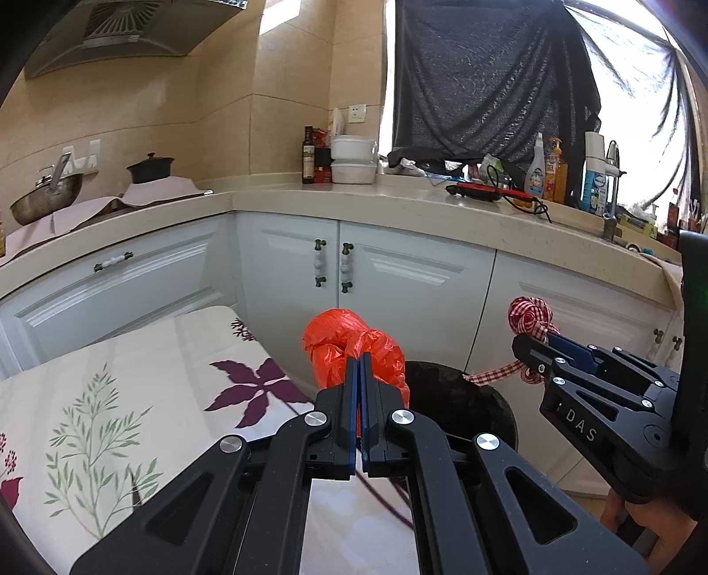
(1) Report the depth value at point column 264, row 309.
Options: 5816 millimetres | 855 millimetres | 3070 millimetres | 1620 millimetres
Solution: 855 millimetres
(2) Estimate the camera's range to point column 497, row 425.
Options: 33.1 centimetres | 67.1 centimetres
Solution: 33.1 centimetres
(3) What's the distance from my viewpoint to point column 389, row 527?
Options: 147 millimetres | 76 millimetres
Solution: 147 millimetres
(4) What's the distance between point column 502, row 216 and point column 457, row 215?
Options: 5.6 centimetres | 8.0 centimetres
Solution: 8.0 centimetres
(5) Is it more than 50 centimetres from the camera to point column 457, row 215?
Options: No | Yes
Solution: No
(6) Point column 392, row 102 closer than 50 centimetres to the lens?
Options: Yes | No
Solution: No
